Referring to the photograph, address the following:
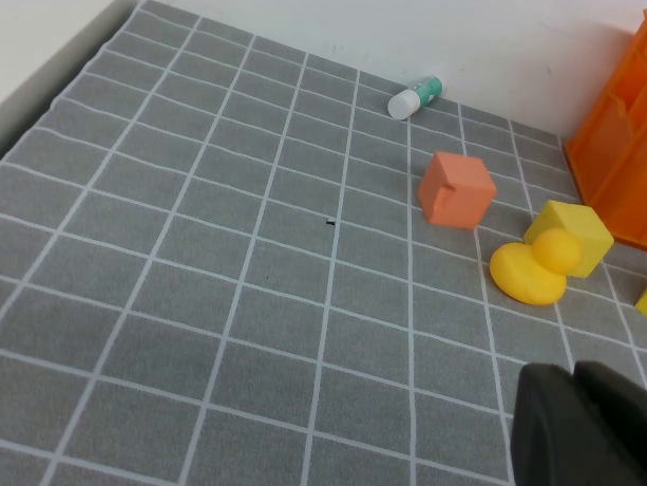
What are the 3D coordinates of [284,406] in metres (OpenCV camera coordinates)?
(-0.019, 0.078, 0.302)

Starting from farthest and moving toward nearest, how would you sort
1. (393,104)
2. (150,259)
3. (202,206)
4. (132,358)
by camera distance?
(393,104) → (202,206) → (150,259) → (132,358)

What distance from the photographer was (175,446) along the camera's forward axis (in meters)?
0.272

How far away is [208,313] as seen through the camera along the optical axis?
33.3 centimetres

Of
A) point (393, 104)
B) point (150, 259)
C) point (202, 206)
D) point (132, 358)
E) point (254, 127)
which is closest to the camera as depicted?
point (132, 358)

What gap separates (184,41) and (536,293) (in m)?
0.363

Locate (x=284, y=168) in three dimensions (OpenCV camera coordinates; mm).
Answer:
(-28, -53, 455)

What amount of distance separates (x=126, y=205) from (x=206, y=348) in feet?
0.373

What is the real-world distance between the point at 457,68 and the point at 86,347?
1.445 feet

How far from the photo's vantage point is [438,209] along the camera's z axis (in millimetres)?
446

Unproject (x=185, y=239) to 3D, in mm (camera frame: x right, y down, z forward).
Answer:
(-80, -2, 370)

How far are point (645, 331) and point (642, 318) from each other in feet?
0.040

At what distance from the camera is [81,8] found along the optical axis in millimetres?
527

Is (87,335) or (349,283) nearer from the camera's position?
(87,335)

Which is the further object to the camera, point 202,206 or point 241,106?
point 241,106

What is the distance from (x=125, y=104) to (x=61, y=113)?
0.047 meters

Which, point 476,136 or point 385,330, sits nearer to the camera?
point 385,330

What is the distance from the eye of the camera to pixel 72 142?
40.9 cm

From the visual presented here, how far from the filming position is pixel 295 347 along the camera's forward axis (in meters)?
0.332

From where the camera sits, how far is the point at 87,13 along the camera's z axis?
20.68 inches

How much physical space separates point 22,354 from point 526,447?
246mm

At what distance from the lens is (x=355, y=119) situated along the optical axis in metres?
0.539

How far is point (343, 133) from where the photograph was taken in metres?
0.517
